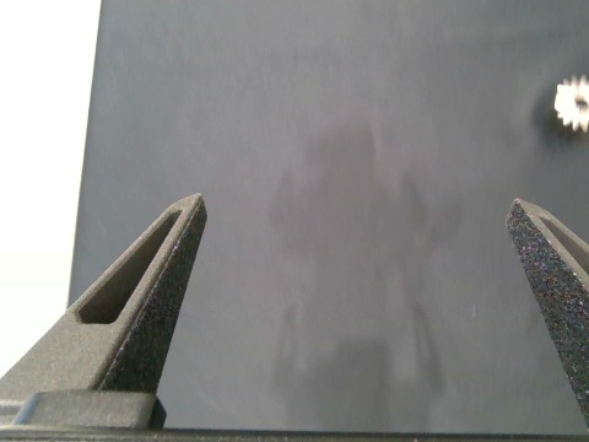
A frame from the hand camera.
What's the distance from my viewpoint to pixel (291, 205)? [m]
approximately 0.355 m

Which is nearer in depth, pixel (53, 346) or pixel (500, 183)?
pixel (53, 346)

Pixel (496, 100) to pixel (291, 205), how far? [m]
approximately 0.210 m

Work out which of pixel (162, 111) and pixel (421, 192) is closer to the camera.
pixel (421, 192)

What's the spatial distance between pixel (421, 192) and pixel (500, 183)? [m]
approximately 0.068 m

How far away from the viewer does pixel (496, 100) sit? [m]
approximately 0.348 m

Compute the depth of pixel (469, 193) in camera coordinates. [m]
approximately 0.333 m

